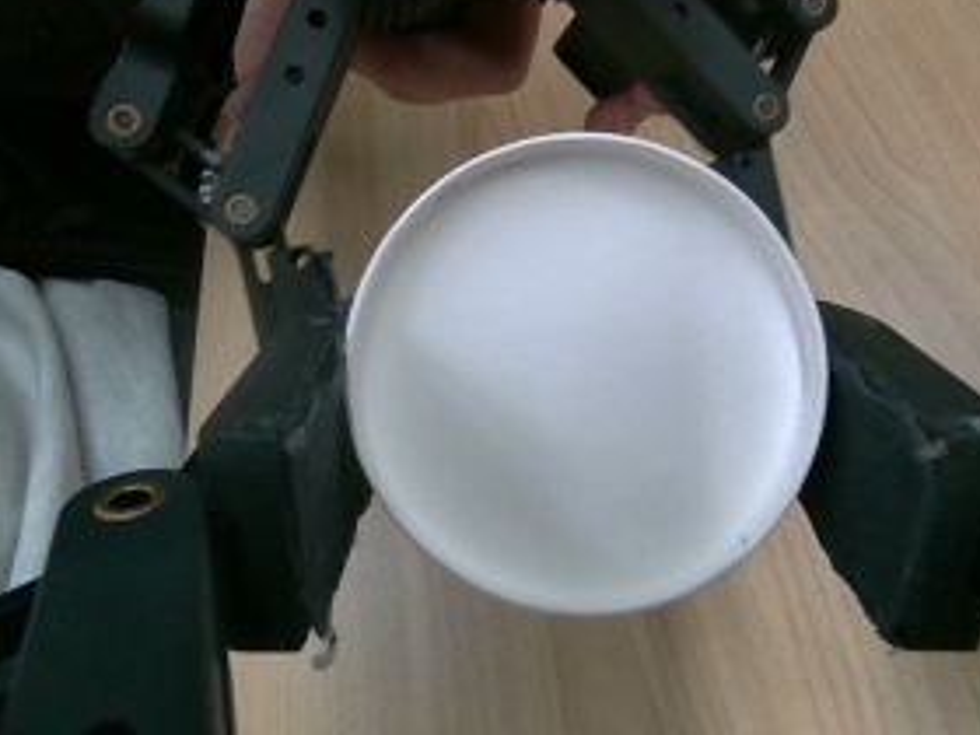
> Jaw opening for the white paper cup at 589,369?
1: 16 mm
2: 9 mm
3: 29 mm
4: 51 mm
4: 51 mm
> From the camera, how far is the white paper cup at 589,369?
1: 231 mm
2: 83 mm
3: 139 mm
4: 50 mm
2: 83 mm
